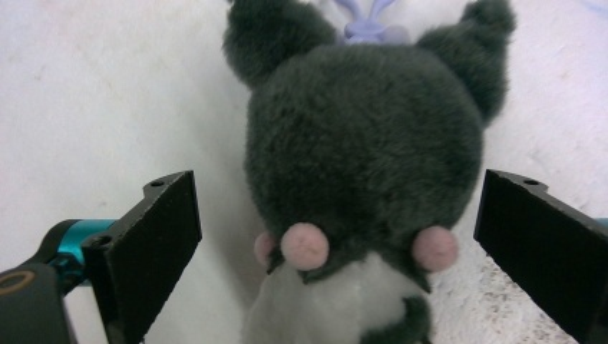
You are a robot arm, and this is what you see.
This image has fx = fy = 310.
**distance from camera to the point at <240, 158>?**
roughly 12.0 centimeters

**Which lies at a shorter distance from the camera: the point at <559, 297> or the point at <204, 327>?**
the point at <559, 297>

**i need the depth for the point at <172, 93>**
roughly 12.4 centimeters

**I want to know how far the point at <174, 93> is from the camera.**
roughly 12.4 centimeters

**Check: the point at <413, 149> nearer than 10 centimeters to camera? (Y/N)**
Y

